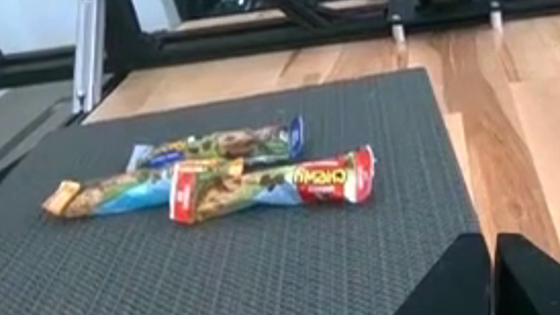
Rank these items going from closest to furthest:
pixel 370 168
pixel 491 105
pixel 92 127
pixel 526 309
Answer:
1. pixel 526 309
2. pixel 370 168
3. pixel 491 105
4. pixel 92 127

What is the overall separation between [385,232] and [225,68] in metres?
0.403

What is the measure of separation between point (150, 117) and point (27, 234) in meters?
0.187

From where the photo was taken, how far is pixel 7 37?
365.8cm

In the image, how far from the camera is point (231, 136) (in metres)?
0.520

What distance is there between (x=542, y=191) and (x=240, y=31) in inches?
19.63

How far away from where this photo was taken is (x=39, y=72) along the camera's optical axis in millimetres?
857

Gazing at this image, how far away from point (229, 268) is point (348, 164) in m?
0.099

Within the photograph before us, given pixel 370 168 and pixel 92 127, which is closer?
pixel 370 168

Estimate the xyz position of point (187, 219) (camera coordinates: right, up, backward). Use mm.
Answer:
(-58, -41, -451)

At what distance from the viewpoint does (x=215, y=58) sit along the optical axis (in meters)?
0.793

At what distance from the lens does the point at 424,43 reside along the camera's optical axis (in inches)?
27.41

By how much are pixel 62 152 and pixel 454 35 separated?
40.4 cm

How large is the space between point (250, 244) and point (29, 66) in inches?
21.67

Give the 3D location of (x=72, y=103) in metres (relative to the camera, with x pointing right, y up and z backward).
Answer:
(-0.211, 0.058, -0.749)

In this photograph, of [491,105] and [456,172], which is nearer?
[456,172]

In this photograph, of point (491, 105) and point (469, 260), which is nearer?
point (469, 260)

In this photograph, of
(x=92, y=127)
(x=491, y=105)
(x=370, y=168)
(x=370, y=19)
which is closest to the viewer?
(x=370, y=168)

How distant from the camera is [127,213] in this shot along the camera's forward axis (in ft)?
1.621

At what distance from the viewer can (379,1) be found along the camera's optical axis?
0.804 meters

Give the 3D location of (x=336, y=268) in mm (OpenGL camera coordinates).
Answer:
(33, -63, -375)

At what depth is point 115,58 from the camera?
0.803 m

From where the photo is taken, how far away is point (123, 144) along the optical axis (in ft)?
2.017
